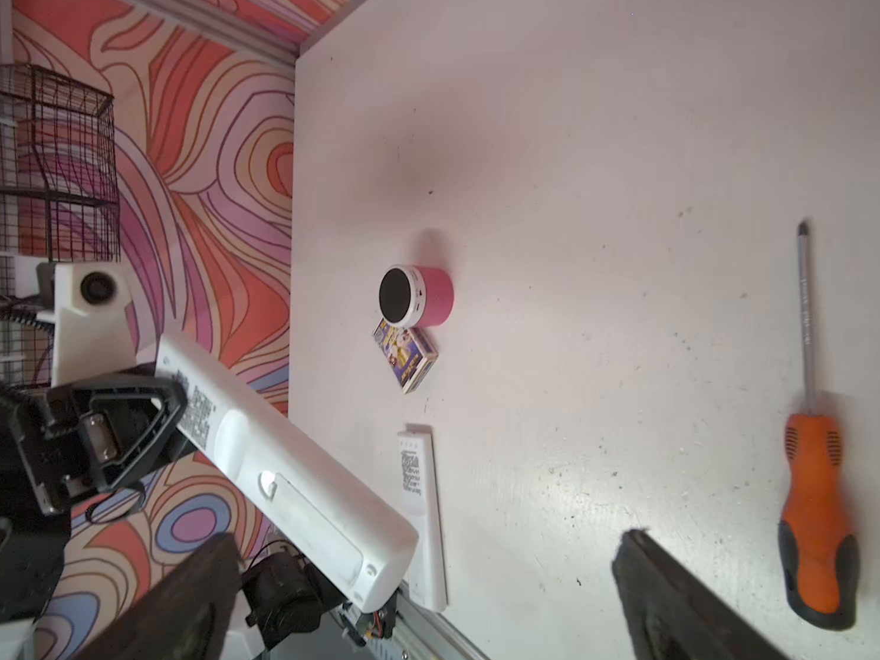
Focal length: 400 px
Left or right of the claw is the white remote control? left
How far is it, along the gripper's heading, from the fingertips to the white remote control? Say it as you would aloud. eight centimetres
